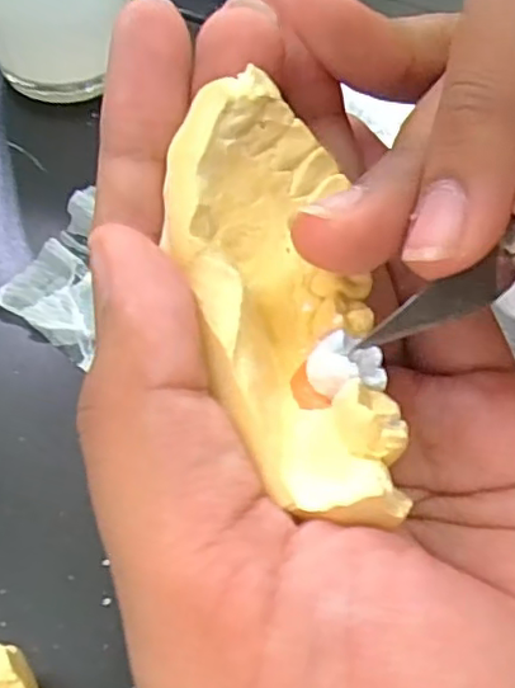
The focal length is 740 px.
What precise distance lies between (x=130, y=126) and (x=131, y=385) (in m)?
0.043

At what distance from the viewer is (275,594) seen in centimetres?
7.7

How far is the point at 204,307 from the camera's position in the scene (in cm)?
10.0

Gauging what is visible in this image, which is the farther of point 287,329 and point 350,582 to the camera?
point 287,329

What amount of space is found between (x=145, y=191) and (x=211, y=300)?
0.022 meters

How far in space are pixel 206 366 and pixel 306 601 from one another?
0.034 m

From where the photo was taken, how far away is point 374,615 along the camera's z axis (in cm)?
7.6

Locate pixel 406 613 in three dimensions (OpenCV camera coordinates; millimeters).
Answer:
(15, 28, 77)

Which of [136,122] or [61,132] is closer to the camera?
[136,122]

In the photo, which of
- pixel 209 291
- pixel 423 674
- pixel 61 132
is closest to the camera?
pixel 423 674

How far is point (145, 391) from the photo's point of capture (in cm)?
8.8

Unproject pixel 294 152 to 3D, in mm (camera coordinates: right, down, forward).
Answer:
(6, -29, 109)

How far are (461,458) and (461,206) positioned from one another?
41 millimetres

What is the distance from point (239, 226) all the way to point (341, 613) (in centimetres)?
5.7

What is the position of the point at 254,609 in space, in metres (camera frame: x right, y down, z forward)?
(0.000, 0.027, 0.077)

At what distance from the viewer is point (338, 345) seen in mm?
100

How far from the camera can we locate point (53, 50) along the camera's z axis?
0.246 metres

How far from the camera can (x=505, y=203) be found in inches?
3.61

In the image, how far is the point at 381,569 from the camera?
81 mm

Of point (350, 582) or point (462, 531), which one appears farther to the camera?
point (462, 531)

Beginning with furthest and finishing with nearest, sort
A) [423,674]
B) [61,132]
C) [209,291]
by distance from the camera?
[61,132]
[209,291]
[423,674]

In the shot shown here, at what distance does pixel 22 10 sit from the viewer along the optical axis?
0.231 metres
